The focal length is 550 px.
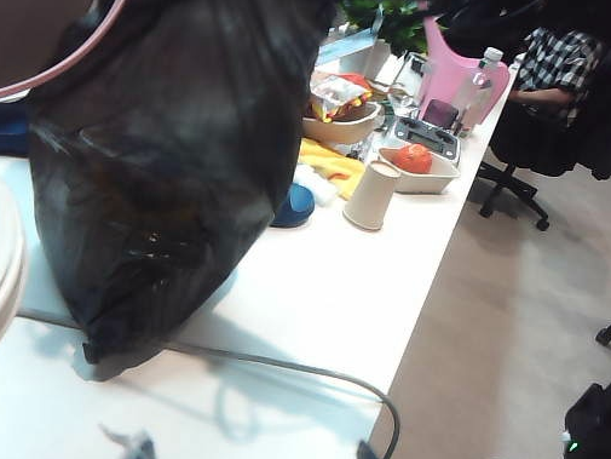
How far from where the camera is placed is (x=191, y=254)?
1.620 feet

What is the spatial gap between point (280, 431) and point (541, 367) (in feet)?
5.944

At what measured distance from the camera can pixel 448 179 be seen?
1110mm

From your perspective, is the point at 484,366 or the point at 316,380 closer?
the point at 316,380

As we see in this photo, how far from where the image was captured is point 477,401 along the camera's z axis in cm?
178.3

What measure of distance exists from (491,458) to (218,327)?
1.313 m

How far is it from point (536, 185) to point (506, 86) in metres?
2.506

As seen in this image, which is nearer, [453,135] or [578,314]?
[453,135]

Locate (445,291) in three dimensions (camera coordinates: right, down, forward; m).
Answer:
(0.582, 0.256, 2.272)

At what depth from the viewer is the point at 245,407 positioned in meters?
0.526

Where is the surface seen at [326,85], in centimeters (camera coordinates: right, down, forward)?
(3.8, -26.7, 102.6)

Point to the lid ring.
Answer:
[79,53]

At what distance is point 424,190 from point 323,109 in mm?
270

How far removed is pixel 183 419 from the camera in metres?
0.493

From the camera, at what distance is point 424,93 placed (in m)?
1.385

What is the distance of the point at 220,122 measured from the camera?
0.442m

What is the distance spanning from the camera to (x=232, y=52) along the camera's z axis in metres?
0.423

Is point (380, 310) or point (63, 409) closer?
point (63, 409)

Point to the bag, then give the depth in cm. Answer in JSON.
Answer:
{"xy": [177, 166], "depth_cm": 45.5}
